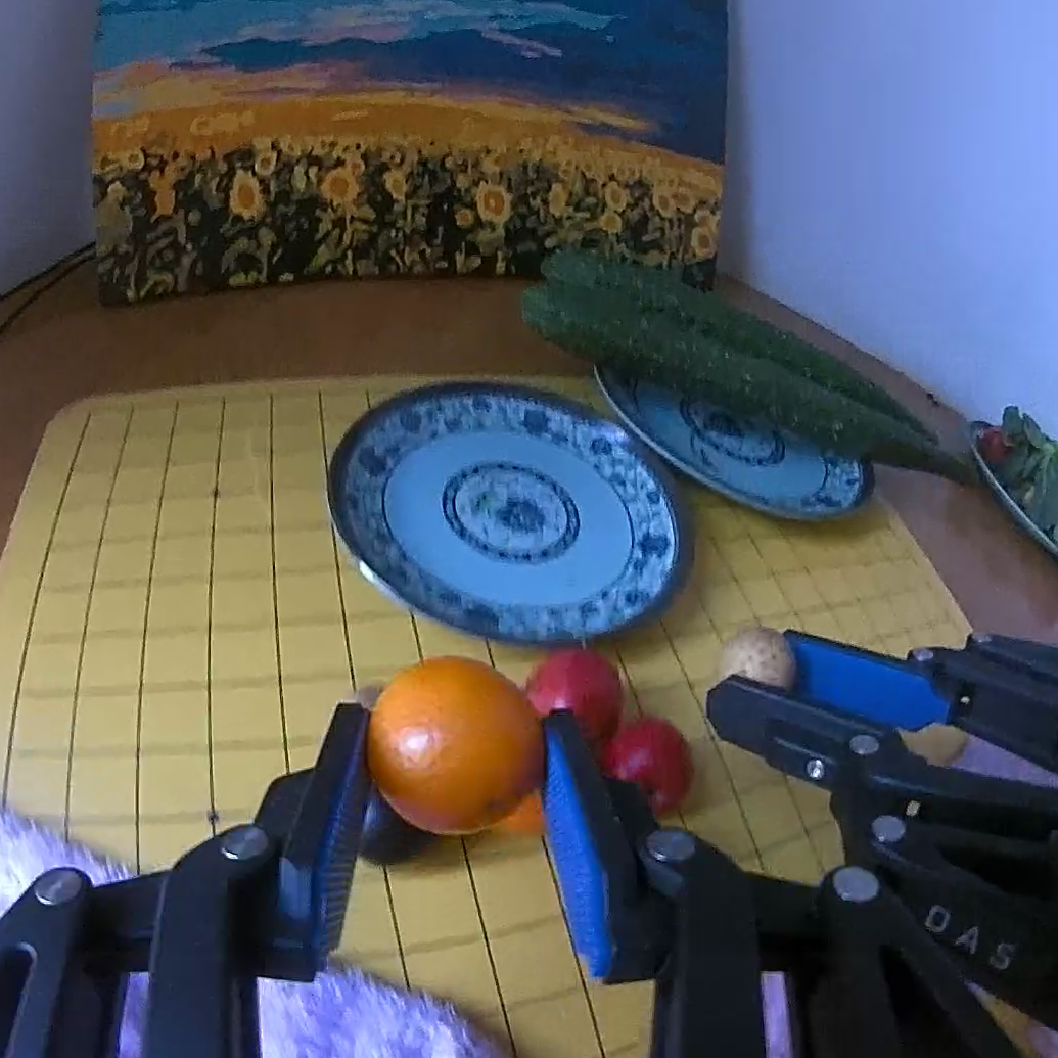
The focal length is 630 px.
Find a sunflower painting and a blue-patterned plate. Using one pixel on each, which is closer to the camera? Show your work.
Sunflower painting: pixel (386, 70), depth ≈ 32.2 cm
Blue-patterned plate: pixel (501, 508), depth ≈ 25.5 cm
Comparison: 25.5 < 32.2
Answer: blue-patterned plate
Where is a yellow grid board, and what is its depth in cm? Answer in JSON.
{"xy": [177, 629], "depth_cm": 20.2}
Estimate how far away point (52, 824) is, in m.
0.149
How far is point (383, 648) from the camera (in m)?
0.209
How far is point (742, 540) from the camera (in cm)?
27.2
